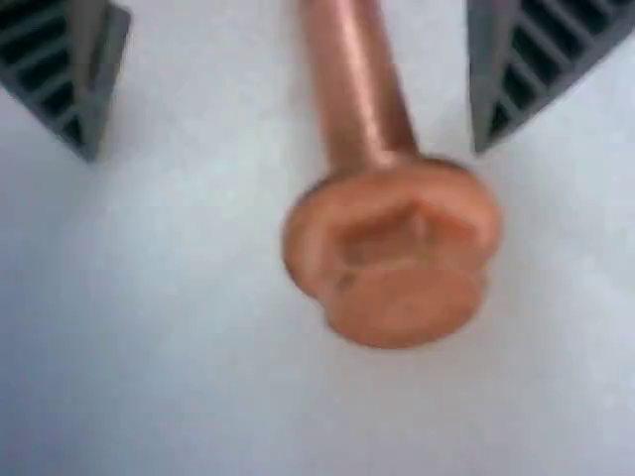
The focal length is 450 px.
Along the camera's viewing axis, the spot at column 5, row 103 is 13.1 cm out.
